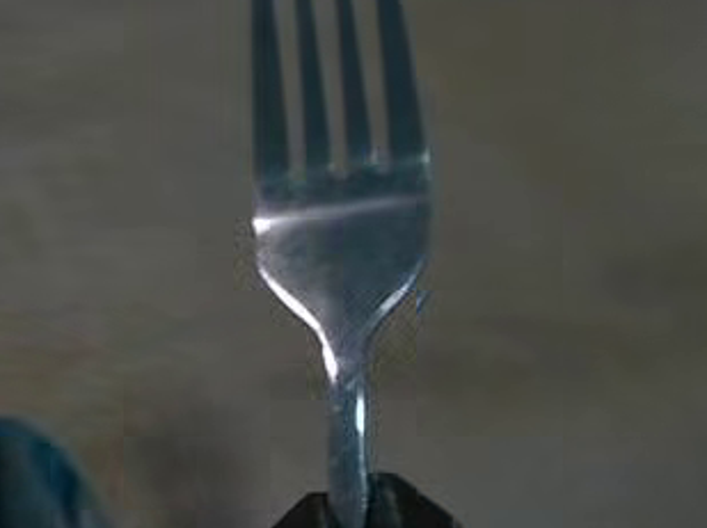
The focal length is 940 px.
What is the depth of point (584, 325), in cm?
24.3
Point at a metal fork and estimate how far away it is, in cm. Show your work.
Location: (339, 229)
Edges: (255, 227), (426, 227)
Size in pixels = 426 - 255 = 171 px
Real size ≈ 2.3 cm
Distance = focal length * real size / size in pixels = 940 * 2.3 / 171 = 12.6 cm
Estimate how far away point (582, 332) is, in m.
0.24
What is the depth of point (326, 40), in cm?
13.4
